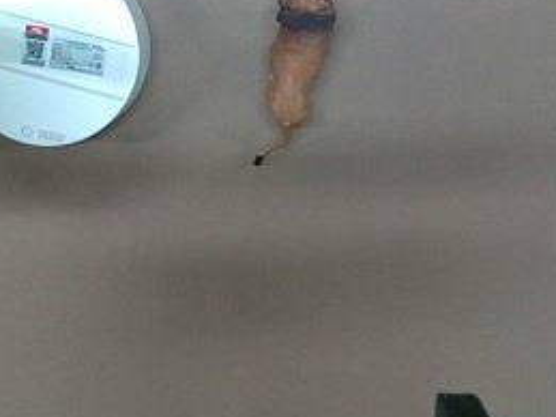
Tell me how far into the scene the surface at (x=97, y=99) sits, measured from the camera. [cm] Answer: ~50.3 centimeters
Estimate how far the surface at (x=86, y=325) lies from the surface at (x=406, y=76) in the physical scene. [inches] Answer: ~10.6 inches
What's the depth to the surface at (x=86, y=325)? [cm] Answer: ~57.3 centimeters
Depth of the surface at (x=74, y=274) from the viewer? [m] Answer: ~0.563 meters
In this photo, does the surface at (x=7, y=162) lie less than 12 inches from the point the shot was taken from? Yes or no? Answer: No
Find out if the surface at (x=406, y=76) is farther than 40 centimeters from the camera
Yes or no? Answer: Yes
